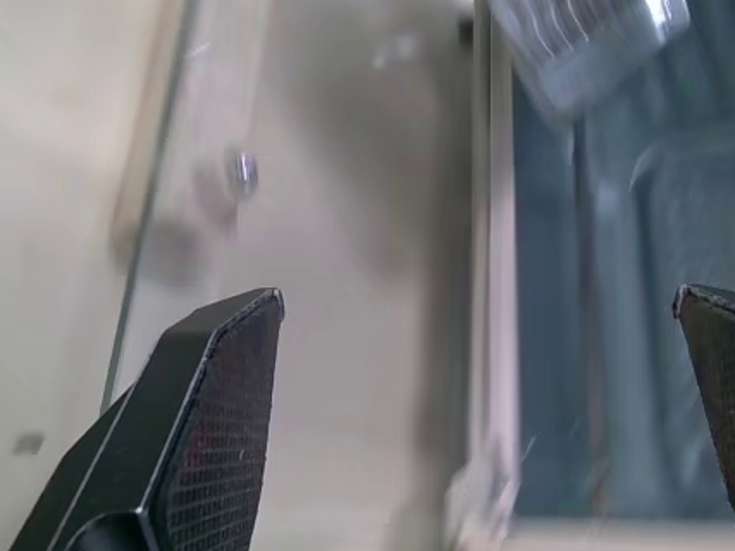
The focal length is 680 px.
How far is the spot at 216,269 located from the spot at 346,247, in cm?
About 8.0 cm
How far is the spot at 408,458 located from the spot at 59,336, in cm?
About 15.9 cm
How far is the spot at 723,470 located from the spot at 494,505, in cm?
About 14.6 cm
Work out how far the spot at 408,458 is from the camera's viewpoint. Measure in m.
About 0.273 m
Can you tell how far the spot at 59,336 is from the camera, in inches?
About 6.1 in
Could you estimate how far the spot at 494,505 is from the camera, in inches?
About 8.8 in
